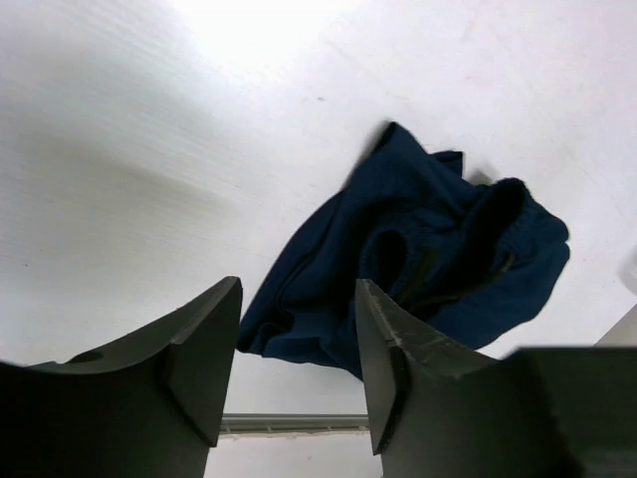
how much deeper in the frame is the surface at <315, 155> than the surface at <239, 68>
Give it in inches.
2.0 inches
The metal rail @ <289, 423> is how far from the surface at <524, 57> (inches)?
16.6 inches
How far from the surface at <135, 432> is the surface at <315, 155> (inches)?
8.7 inches
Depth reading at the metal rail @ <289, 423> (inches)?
17.5 inches
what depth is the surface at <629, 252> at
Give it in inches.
22.5 inches
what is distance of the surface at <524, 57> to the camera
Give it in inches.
11.4 inches
